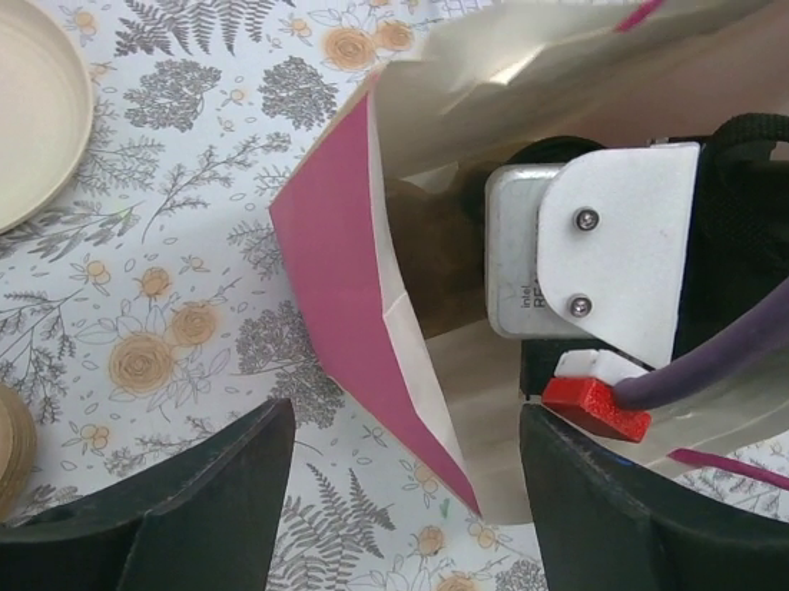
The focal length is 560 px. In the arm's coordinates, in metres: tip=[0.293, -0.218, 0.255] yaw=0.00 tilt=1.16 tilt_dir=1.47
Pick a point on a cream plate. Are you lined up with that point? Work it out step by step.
Cream plate: at (27, 89)
Going straight down, the gripper lands at: (331, 470)
Gap right in the picture ≈ -0.219 m
Gap up in the picture ≈ 0.249 m
Picture right, in the arm's axes = (cos(yaw), sin(yaw)) = (cos(0.00), sin(0.00)) = (1.000, 0.000)
Picture up, in the arm's axes = (-sin(yaw), cos(yaw)) = (0.000, 1.000)
Move = gap right × picture right + gap up × picture up = -0.219 × (1.000, 0.000) + 0.249 × (0.000, 1.000) = (-0.219, 0.249) m
Target = tip + move = (0.293, -0.218) + (-0.219, 0.249) = (0.074, 0.031) m
Length of the move = √((-0.219)² + 0.249²) = 0.332 m
Lined up (within 0.02 m)? 0.332 ≥ 0.02, so no
